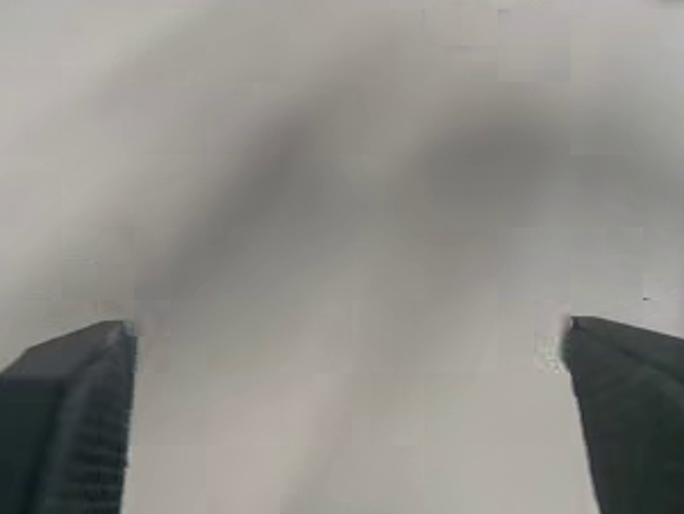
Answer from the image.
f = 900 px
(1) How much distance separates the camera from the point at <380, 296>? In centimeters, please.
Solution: Maybe 20.3 cm.
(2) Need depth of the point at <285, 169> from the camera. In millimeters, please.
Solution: Depth: 222 mm.
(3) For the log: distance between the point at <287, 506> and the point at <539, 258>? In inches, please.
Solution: 4.4 in
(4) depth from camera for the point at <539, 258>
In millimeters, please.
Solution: Estimated at 238 mm.
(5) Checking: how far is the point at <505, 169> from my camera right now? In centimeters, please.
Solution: Roughly 26.1 cm.
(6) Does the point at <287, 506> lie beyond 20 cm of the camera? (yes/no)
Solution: no
